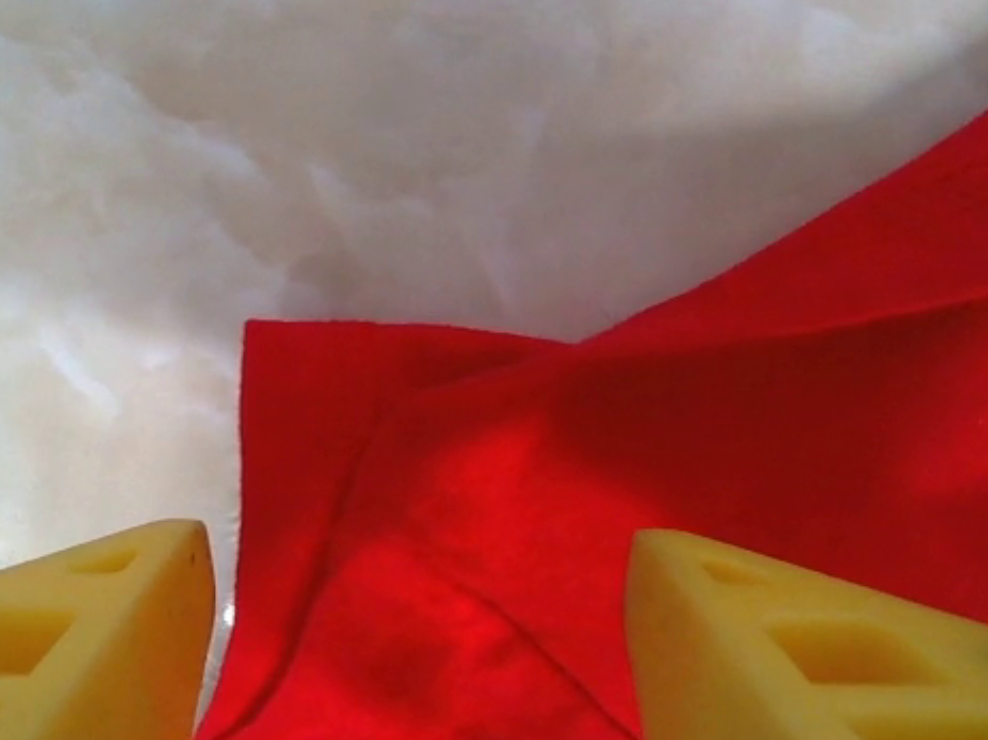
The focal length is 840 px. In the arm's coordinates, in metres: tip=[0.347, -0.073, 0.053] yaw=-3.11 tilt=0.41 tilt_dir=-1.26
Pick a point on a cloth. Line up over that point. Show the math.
Cloth: pixel (875, 404)
Spot straight below the gripper: (446, 472)
Offset right in the image ≈ 0.060 m
Offset up in the image ≈ 0.013 m
Image right, in the arm's axes = (cos(yaw), sin(yaw)) = (cos(-3.11), sin(-3.11)) = (-1.000, -0.032)
Image up, in the arm's axes = (-sin(yaw), cos(yaw)) = (0.032, -1.000)
Move = offset right × image right + offset up × image up = 0.060 × (-1.000, -0.032) + 0.013 × (0.032, -1.000) = (-0.060, -0.015) m
New position = tip + move = (0.347, -0.073) + (-0.060, -0.015) = (0.287, -0.088) m
Distance to move = √((-0.060)² + (-0.015)²) = 0.062 m
Lined up before moving (within 0.02 m)? 0.062 ≥ 0.02, so no
